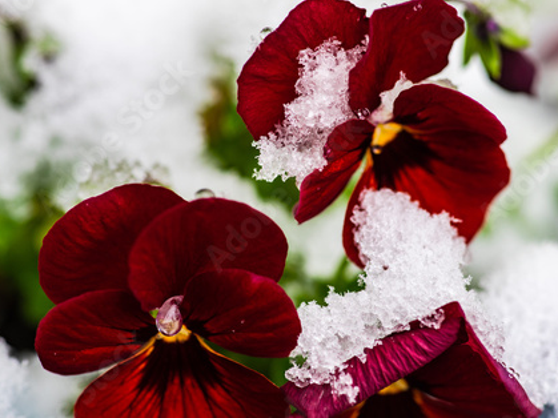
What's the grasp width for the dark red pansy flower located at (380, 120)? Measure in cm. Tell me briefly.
The estimated width of the dark red pansy flower located at (380, 120) is 4.4 centimeters.
